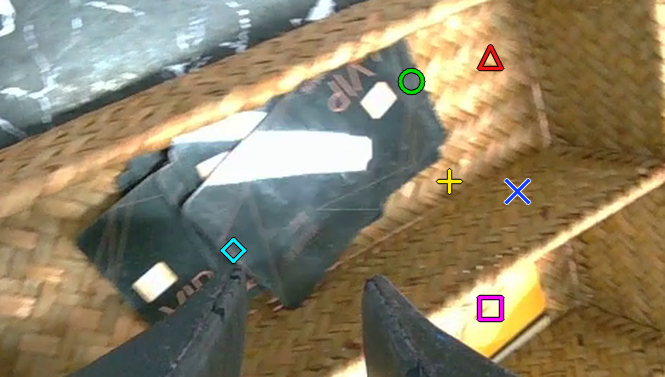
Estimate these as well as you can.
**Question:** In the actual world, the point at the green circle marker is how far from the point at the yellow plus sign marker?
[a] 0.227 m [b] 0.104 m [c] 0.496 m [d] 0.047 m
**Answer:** [d] 0.047 m

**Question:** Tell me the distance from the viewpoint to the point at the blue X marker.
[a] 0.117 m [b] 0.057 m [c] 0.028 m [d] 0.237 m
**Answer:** [d] 0.237 m

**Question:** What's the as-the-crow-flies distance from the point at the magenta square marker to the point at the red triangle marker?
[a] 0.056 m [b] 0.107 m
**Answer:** [b] 0.107 m

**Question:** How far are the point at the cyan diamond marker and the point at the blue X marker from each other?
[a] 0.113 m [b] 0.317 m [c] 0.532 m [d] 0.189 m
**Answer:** [a] 0.113 m

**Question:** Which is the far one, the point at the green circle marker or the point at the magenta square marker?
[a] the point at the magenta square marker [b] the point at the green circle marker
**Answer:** [a] the point at the magenta square marker

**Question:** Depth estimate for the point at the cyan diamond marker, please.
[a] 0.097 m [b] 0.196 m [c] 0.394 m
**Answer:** [b] 0.196 m

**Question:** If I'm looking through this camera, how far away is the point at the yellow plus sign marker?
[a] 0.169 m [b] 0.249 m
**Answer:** [b] 0.249 m

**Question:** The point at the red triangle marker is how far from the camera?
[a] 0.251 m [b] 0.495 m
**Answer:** [a] 0.251 m

